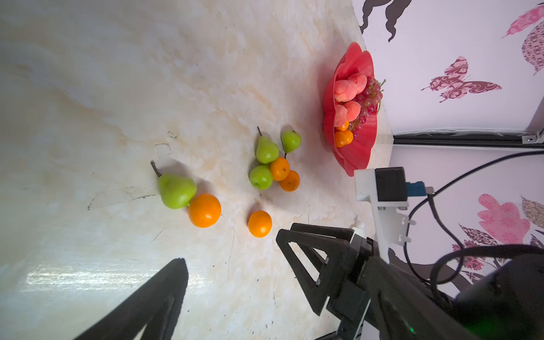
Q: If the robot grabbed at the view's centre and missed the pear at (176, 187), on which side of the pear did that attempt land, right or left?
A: right
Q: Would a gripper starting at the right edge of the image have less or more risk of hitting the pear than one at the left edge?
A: less
